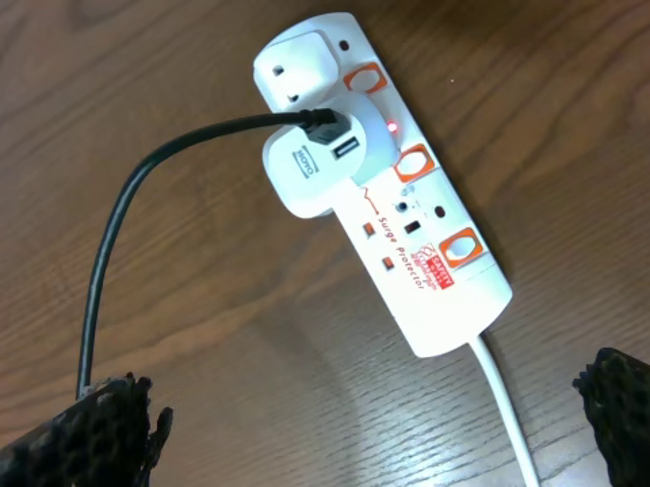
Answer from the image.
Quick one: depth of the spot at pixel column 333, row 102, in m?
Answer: 0.221 m.
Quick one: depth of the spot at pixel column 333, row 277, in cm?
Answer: 28.8 cm.
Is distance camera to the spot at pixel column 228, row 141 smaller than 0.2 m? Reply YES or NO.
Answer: NO.
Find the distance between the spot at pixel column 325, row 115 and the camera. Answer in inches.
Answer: 7.5 in.
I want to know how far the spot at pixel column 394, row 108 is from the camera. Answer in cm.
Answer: 24.6 cm.
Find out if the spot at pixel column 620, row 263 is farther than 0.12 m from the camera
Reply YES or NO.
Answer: YES.
